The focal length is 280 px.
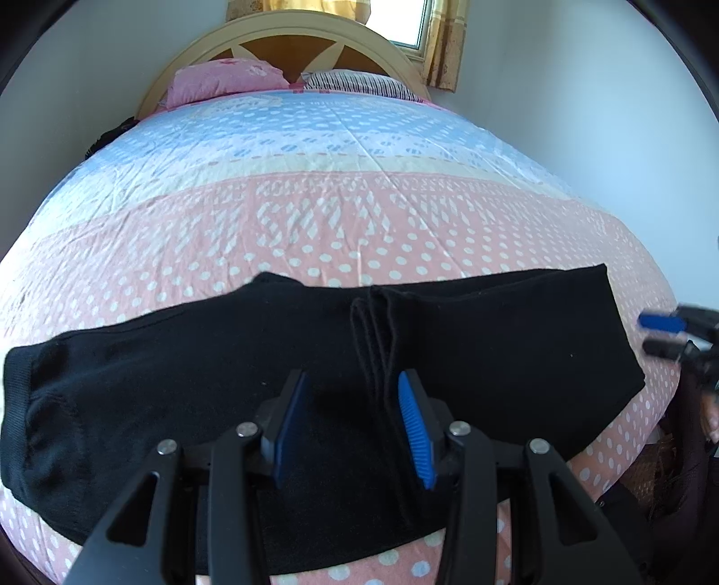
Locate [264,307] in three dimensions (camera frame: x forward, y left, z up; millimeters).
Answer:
(157, 51, -1)

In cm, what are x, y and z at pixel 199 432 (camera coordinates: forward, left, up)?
(10.9, 7.4, -6.1)

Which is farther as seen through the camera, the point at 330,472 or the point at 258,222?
the point at 258,222

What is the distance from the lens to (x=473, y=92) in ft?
4.87

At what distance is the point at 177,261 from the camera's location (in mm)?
203

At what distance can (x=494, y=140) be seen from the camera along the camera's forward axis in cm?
78.9

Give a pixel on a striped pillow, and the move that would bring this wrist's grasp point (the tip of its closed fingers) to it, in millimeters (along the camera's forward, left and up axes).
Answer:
(354, 83), offset (960, -20, 1198)

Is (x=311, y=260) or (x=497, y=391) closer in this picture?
(x=497, y=391)

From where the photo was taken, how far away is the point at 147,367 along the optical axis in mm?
124

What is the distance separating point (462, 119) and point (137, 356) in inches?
57.18

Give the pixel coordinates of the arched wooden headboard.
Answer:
(287,43)

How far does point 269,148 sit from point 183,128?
0.42 metres

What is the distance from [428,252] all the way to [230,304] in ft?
0.56

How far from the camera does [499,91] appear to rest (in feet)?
4.72

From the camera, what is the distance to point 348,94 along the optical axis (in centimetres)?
97.6

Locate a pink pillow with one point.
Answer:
(224, 81)

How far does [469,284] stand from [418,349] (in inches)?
3.38

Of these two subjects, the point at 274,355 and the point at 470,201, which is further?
the point at 470,201

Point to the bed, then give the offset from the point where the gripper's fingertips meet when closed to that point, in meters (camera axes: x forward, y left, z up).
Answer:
(359, 216), offset (0.137, -0.009, 0.126)

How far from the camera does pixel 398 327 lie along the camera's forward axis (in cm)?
13.8

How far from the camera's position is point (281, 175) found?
1.025 feet
